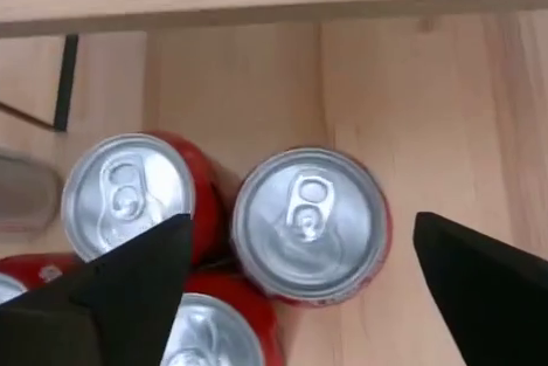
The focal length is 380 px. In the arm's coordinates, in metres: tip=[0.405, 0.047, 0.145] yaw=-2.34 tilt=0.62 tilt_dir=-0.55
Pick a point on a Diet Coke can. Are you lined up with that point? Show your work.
Diet Coke can: pixel (312, 221)
Where the gripper would land, going straight down: (311, 230)
Gap right in the image ≈ 0.001 m
Gap up in the image ≈ 0.004 m
Image right, in the arm's axes = (cos(yaw), sin(yaw)) = (cos(-2.34), sin(-2.34)) = (-0.696, -0.718)
Image up, in the arm's axes = (-sin(yaw), cos(yaw)) = (0.718, -0.696)
Move = gap right × image right + gap up × image up = 0.001 × (-0.696, -0.718) + 0.004 × (0.718, -0.696) = (0.002, -0.004) m
Goal = tip + move = (0.405, 0.047) + (0.002, -0.004) = (0.407, 0.043) m
Length of the move = √(0.002² + (-0.004)²) = 0.004 m
Lined up (within 0.02 m)? 0.004 < 0.02, so yes
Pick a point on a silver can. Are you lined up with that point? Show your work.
Silver can: pixel (213, 342)
Where the gripper would land, going straight down: (311, 230)
Gap right in the image ≈ -0.037 m
Gap up in the image ≈ -0.040 m
Image right, in the arm's axes = (cos(yaw), sin(yaw)) = (cos(-2.34), sin(-2.34)) = (-0.696, -0.718)
Image up, in the arm's axes = (-sin(yaw), cos(yaw)) = (0.718, -0.696)
Move = gap right × image right + gap up × image up = -0.037 × (-0.696, -0.718) + (-0.040) × (0.718, -0.696) = (-0.003, 0.054) m
Goal = tip + move = (0.405, 0.047) + (-0.003, 0.054) = (0.402, 0.101) m
Length of the move = √((-0.003)² + 0.054²) = 0.054 m
Lined up (within 0.02 m)? 0.054 ≥ 0.02, so no
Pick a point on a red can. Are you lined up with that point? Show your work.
Red can: pixel (19, 274)
Where the gripper would land, going straight down: (311, 230)
Gap right in the image ≈ -0.123 m
Gap up in the image ≈ -0.017 m
Image right, in the arm's axes = (cos(yaw), sin(yaw)) = (cos(-2.34), sin(-2.34)) = (-0.696, -0.718)
Image up, in the arm's axes = (-sin(yaw), cos(yaw)) = (0.718, -0.696)
Move = gap right × image right + gap up × image up = -0.123 × (-0.696, -0.718) + (-0.017) × (0.718, -0.696) = (0.073, 0.100) m
Goal = tip + move = (0.405, 0.047) + (0.073, 0.100) = (0.478, 0.147) m
Length of the move = √(0.073² + 0.100²) = 0.124 m
Lined up (within 0.02 m)? 0.124 ≥ 0.02, so no
